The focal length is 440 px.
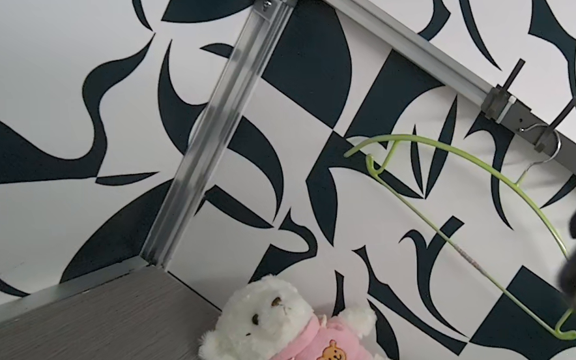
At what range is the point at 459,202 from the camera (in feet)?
1.955

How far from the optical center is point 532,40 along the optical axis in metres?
0.537

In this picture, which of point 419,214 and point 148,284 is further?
point 148,284

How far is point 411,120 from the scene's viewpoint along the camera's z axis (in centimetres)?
61.5

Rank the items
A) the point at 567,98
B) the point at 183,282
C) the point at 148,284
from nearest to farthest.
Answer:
the point at 567,98 → the point at 148,284 → the point at 183,282

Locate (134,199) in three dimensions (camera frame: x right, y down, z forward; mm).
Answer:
(-202, 29, 681)

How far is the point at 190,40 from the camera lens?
0.606 metres

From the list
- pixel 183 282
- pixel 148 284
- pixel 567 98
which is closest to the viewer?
pixel 567 98

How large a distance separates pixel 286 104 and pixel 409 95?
0.608ft

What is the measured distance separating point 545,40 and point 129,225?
24.71 inches

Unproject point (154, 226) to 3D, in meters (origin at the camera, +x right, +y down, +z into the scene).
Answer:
(-0.198, 0.072, 0.759)

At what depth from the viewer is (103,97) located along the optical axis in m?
0.538

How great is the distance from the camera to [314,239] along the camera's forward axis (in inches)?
26.99

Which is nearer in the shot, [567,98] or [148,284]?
[567,98]

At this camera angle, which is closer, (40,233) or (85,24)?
(85,24)

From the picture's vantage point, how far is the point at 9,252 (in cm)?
53.9

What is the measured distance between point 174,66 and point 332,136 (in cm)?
21.9

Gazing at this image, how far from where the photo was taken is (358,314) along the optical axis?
2.090ft

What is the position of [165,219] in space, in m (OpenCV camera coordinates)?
(-0.181, 0.061, 0.752)

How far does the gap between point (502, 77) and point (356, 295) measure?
367 mm

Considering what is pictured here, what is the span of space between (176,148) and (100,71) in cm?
19.9

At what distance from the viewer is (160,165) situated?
69.2 centimetres

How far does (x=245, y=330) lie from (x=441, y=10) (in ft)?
1.544
